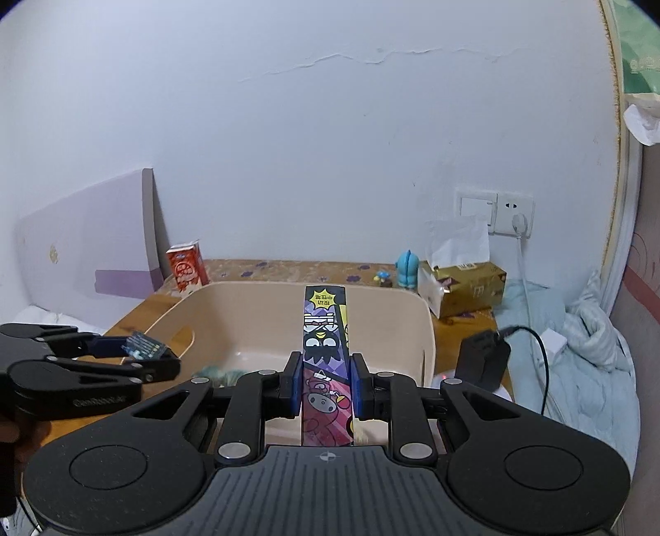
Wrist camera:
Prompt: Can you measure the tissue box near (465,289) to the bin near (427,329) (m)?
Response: 0.215 meters

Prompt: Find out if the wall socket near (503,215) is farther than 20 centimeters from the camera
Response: yes

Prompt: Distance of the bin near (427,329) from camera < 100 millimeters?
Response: no

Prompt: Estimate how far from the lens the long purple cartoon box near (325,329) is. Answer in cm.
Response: 14.3 centimeters

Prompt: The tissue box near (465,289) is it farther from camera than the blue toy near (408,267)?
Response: no

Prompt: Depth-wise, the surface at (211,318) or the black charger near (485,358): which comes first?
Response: the black charger near (485,358)

